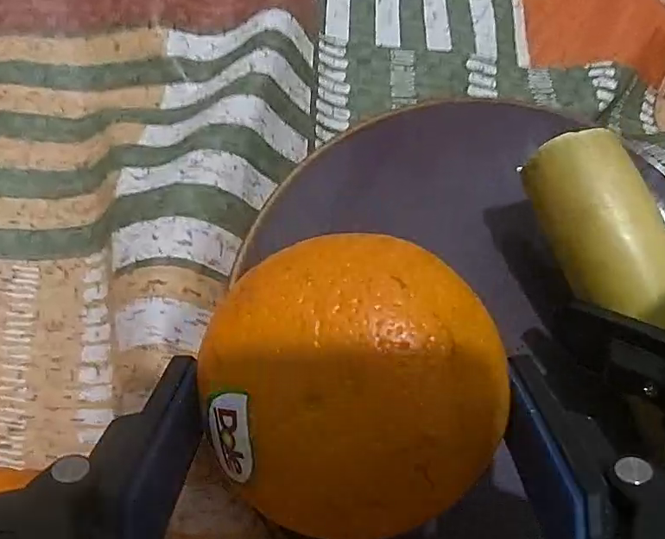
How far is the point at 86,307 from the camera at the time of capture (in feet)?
0.540

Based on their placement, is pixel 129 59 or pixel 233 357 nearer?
pixel 233 357

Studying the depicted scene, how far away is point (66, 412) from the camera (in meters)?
0.151

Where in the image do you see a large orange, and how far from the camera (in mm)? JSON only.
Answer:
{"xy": [353, 387], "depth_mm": 88}

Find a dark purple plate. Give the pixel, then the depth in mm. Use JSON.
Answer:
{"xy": [423, 181], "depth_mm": 179}

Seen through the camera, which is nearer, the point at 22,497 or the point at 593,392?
the point at 22,497

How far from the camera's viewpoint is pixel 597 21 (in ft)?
0.782

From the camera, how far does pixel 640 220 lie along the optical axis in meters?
0.133

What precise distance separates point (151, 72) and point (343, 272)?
0.468ft

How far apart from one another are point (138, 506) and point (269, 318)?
0.133ft

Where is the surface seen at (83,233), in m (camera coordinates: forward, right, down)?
(0.174, -0.089, -0.012)

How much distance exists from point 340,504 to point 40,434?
11.2 centimetres

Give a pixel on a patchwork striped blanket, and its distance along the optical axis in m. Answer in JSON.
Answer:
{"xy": [112, 34], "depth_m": 0.192}

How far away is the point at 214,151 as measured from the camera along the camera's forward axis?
0.525 ft

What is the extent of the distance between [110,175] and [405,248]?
4.49 inches

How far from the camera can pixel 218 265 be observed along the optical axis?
151mm

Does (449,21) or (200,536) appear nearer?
(200,536)

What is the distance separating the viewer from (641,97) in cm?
25.5

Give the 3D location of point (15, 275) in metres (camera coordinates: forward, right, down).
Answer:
(0.166, -0.113, 0.004)

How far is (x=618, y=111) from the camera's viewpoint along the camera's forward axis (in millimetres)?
248
